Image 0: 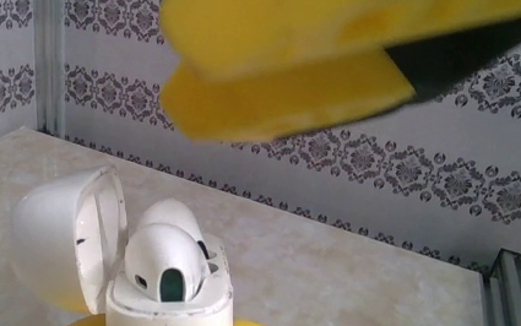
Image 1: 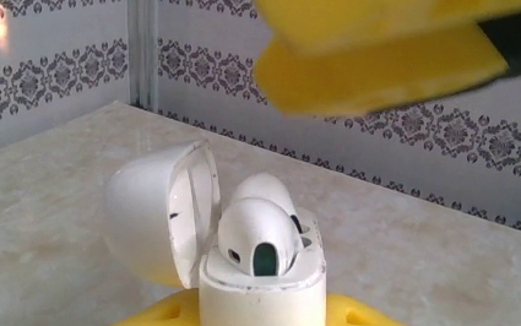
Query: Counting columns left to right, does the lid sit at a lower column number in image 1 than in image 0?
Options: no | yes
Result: no
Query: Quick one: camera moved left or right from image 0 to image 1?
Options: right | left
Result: left
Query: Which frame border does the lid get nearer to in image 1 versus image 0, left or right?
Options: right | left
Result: right
